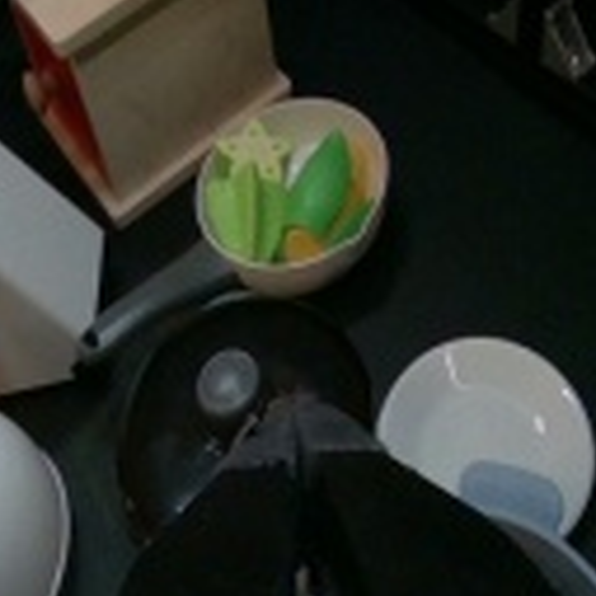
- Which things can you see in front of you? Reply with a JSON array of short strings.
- ["black pan with a lid", "bowl of green, yellow and orange toy food", "white bowl with a blue-grey patch", "wooden box-like object with a red side", "white box-like object", "part of a white object at the left edge"]
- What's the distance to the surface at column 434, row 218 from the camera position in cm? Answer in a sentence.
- The surface at column 434, row 218 is at a depth of 45.3 centimetres.
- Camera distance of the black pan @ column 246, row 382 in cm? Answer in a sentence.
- The scene depth at the black pan @ column 246, row 382 is 34.4 centimetres.
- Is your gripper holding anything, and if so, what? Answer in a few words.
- Nothing that can be seen
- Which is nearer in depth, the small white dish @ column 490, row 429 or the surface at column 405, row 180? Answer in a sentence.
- Measured from the camera, the closer of the small white dish @ column 490, row 429 and the surface at column 405, row 180 is the small white dish @ column 490, row 429.
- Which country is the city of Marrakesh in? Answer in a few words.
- Morocco
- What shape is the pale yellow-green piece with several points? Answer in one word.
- Star
